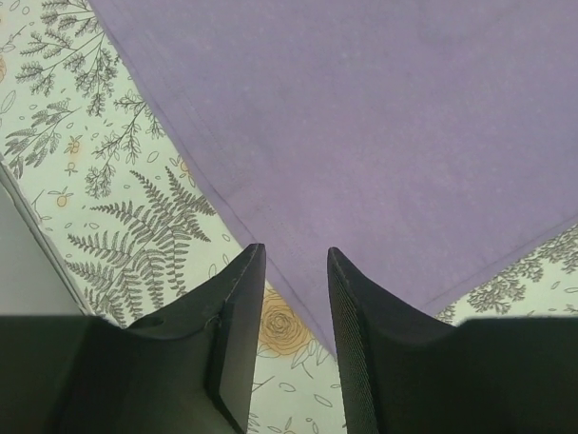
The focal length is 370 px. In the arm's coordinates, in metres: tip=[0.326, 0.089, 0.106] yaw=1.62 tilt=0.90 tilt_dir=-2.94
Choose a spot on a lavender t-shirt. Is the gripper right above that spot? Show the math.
Lavender t-shirt: at (413, 124)
Going straight down, the gripper lands at: (322, 238)
Error right in the picture: about 0.057 m
Error up in the picture: about 0.070 m
Picture right, in the arm's axes = (cos(yaw), sin(yaw)) = (cos(1.62), sin(1.62)) = (-0.049, 0.999)
Picture up, in the arm's axes = (-sin(yaw), cos(yaw)) = (-0.999, -0.049)
Move = error right * picture right + error up * picture up = 0.057 * (-0.049, 0.999) + 0.070 * (-0.999, -0.049) = (-0.073, 0.054) m
Target = tip + move = (0.326, 0.089) + (-0.073, 0.054) = (0.253, 0.143) m
Length of the move = sqrt((-0.073)^2 + 0.054^2) = 0.091 m
Lined up (within 0.02 m)? 0.091 >= 0.02, so no
